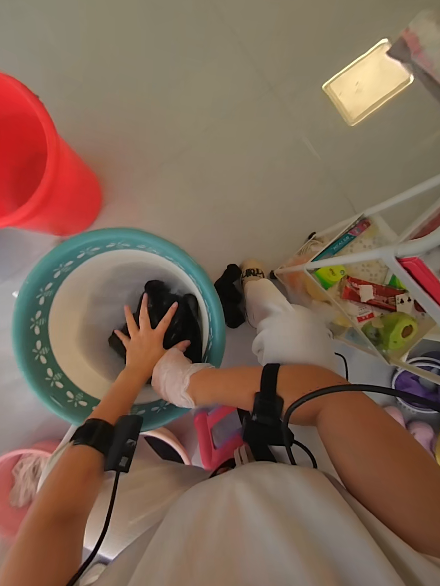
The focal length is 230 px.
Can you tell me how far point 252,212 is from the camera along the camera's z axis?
92.9cm

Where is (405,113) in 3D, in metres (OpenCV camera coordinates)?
(0.774, -0.751, 0.968)

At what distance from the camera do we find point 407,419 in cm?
84.6

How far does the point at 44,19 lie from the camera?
3.907 feet

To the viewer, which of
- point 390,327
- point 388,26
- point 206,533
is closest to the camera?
point 206,533

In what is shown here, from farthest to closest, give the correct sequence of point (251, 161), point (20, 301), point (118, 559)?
point (251, 161) > point (20, 301) > point (118, 559)

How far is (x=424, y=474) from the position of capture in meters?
0.179

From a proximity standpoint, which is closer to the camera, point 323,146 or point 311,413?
point 311,413

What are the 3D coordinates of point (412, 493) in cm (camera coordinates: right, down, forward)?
(14.2, 14.8, 17.1)

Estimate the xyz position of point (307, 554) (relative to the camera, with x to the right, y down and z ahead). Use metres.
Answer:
(0.065, 0.195, 0.173)

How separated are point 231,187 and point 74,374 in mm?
841

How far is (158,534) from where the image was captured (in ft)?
0.712

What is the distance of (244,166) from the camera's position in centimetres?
90.7

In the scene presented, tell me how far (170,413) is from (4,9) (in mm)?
1957

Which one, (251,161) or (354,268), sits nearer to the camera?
(354,268)

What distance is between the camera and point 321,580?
159 mm

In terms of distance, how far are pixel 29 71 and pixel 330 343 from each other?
1962 millimetres

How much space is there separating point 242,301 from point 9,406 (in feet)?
3.185

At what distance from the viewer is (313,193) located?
2.533 ft

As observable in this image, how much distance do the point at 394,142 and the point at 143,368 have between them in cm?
135.0

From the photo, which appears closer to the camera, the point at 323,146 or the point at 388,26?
the point at 323,146

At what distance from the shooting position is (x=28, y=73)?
4.098 feet

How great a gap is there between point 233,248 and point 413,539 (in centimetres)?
90.7
